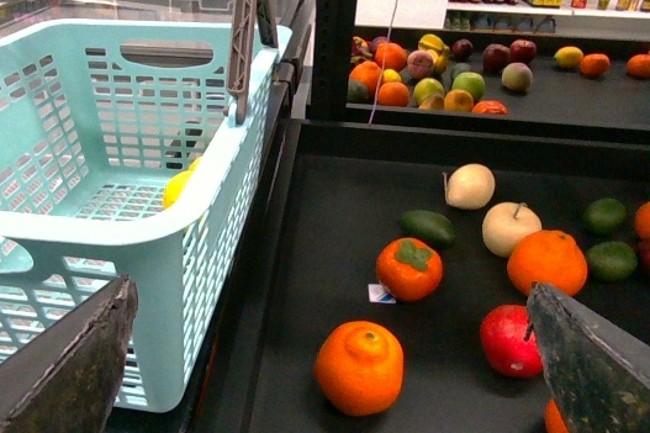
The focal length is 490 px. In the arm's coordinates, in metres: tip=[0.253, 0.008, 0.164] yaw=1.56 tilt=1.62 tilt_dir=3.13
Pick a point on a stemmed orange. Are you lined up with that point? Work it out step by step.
Stemmed orange: at (359, 367)
Spot straight below the gripper: below the picture
Gap right in the picture ≈ 0.073 m
Gap up in the picture ≈ 0.268 m
Picture right, in the arm's axes = (cos(yaw), sin(yaw)) = (cos(1.56), sin(1.56)) = (0.011, 1.000)
Picture up, in the arm's axes = (-sin(yaw), cos(yaw)) = (-1.000, 0.011)
Move = gap right × picture right + gap up × picture up = 0.073 × (0.011, 1.000) + 0.268 × (-1.000, 0.011) = (-0.267, 0.076) m
Goal = tip + move = (0.253, 0.008) + (-0.267, 0.076) = (-0.014, 0.084) m
Length of the move = √((-0.267)² + 0.076²) = 0.278 m
Lined up (within 0.02 m)? 0.278 ≥ 0.02, so no
